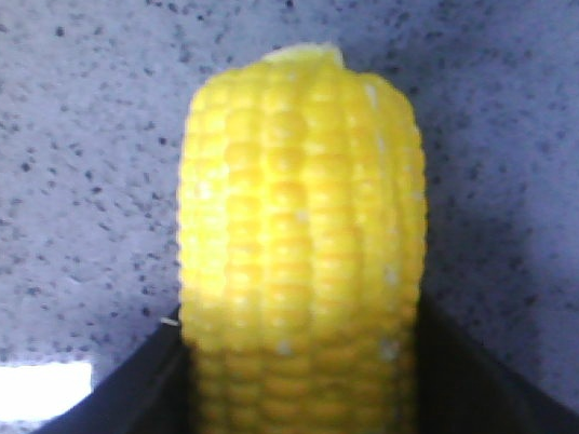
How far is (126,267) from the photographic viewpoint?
136 mm

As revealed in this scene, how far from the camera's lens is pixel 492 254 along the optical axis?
139 mm

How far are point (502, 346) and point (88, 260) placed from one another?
0.354 ft

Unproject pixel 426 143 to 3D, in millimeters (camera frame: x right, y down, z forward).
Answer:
(36, -19, 139)

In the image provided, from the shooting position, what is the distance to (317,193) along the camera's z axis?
0.085 metres

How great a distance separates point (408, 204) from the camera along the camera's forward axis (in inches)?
3.67

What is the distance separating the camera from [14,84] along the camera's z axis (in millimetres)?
136

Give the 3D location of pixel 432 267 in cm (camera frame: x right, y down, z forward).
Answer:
(3.7, 1.3, 13.8)

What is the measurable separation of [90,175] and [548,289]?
12.1 centimetres

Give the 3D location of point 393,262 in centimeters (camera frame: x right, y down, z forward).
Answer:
(1.8, 0.8, 9.0)

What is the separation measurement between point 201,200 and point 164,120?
0.053 metres

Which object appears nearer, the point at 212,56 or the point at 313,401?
the point at 313,401

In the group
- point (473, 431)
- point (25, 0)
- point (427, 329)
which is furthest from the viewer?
point (25, 0)

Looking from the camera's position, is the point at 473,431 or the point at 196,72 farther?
the point at 196,72

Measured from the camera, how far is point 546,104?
140mm

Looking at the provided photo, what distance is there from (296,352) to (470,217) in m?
0.074

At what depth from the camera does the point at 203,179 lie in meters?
0.092

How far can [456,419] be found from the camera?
0.071 m

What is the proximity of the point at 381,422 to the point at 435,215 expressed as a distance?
72 millimetres

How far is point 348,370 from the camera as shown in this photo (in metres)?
0.086

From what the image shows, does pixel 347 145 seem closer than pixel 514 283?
Yes

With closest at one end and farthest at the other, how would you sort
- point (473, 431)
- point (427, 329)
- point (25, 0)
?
point (473, 431)
point (427, 329)
point (25, 0)
